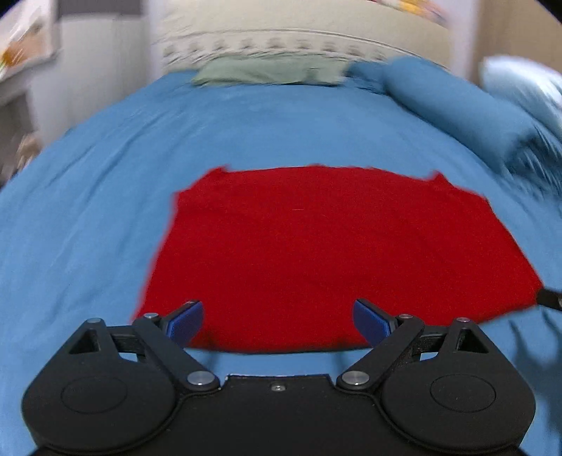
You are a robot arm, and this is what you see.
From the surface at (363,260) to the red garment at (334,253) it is 29 mm.
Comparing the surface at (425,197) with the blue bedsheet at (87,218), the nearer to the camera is the blue bedsheet at (87,218).
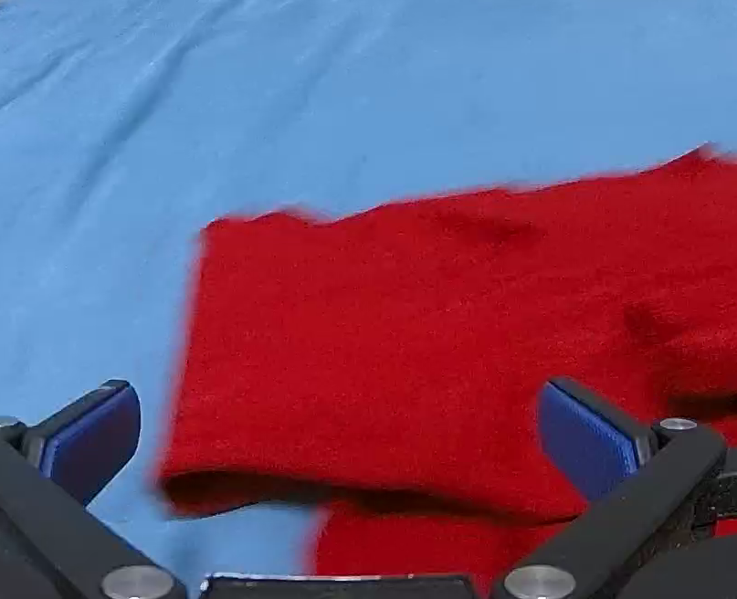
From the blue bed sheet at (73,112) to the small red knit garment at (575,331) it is 356 mm.
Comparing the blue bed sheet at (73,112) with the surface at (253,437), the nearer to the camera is the surface at (253,437).
